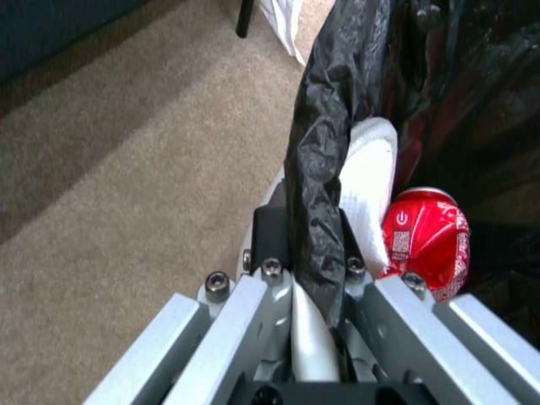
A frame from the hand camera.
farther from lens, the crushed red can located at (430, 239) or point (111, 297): Point (111, 297)
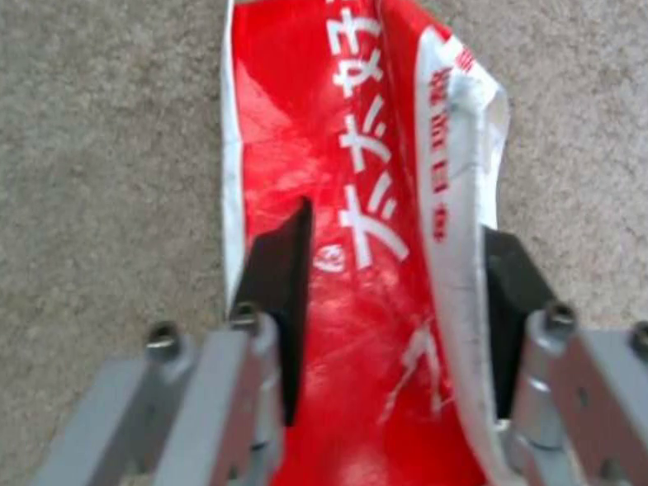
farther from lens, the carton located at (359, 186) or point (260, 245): The carton located at (359, 186)
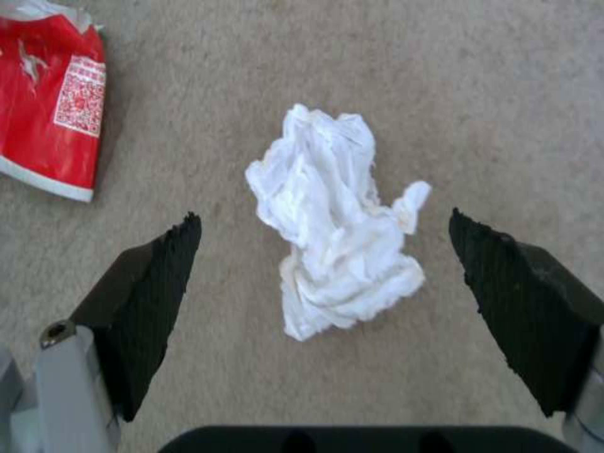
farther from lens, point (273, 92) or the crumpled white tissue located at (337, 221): Point (273, 92)
